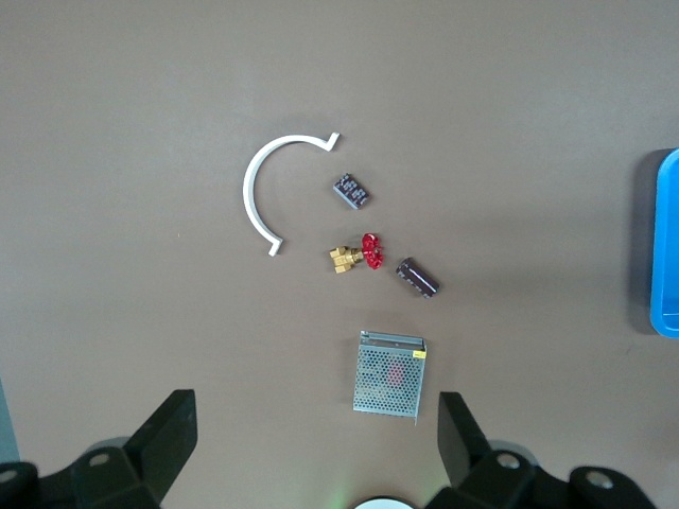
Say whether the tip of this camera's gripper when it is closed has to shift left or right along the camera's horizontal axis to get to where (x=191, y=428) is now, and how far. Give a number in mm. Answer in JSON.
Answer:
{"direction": "left", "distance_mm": 44}

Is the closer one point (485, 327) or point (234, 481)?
point (485, 327)

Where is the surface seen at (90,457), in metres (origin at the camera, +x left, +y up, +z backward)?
(0.064, -0.051, -0.104)

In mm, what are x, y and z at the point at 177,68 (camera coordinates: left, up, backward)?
(238, 275, -587)

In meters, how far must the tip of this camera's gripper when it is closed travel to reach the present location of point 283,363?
0.519

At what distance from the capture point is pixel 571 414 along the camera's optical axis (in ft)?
2.097

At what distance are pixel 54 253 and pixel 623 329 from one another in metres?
0.894

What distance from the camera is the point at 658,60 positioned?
533mm

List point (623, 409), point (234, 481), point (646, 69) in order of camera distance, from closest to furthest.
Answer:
point (646, 69) → point (623, 409) → point (234, 481)

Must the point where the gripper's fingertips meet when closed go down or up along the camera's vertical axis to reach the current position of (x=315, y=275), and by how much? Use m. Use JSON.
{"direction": "up", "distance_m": 0.037}

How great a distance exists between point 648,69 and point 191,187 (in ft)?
2.137

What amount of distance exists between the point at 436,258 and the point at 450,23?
0.320 metres

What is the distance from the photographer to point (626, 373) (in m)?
0.619

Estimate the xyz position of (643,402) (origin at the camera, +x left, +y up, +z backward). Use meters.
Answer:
(-0.461, -0.220, -0.626)

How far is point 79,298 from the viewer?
67.4 centimetres

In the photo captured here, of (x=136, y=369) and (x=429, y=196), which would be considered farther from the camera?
(x=136, y=369)

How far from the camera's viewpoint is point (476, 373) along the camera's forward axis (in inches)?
25.20

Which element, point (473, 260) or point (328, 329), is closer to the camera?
point (473, 260)

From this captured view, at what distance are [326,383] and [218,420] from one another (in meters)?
0.202

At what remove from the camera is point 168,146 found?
611 mm

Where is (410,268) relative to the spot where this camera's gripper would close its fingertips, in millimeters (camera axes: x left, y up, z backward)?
(-107, 48, -432)

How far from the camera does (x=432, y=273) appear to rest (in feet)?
2.018

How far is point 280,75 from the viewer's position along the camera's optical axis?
0.577 meters

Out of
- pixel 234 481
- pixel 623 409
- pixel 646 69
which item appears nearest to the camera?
pixel 646 69

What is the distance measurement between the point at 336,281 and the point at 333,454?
0.301 m

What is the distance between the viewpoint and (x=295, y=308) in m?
0.645

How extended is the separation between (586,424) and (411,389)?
286 mm
